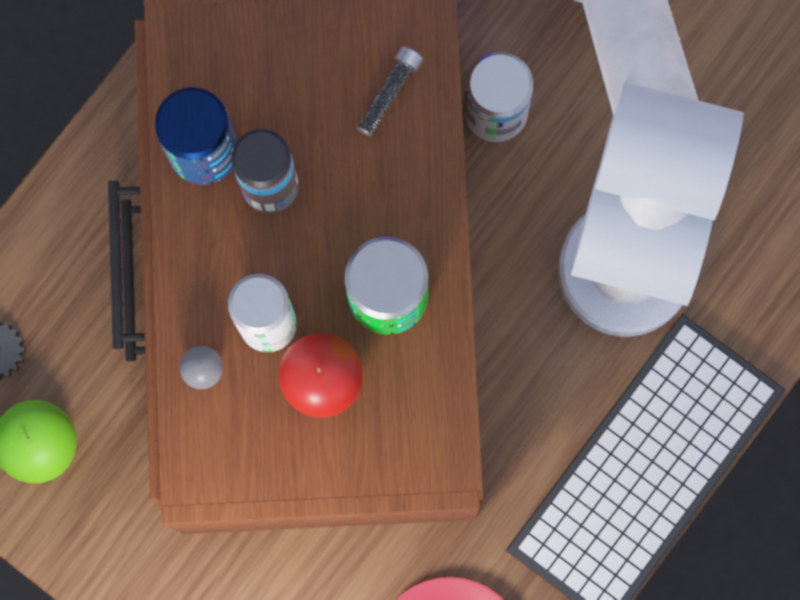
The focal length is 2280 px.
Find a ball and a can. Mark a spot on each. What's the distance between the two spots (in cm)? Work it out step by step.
Ball: pixel (201, 367), depth ~ 208.8 cm
Can: pixel (498, 96), depth ~ 225.0 cm
Gap across the image ~ 38.3 cm
Depth gap = 225.0 - 208.8 = 16.2 cm
Distance = sqrt(gap across the image**2 + depth gap**2) = sqrt(38.3**2 + 16.2**2) = 41.6 cm
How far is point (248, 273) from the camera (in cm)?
214.1
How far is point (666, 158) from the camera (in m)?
2.052
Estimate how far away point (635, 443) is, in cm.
230.3
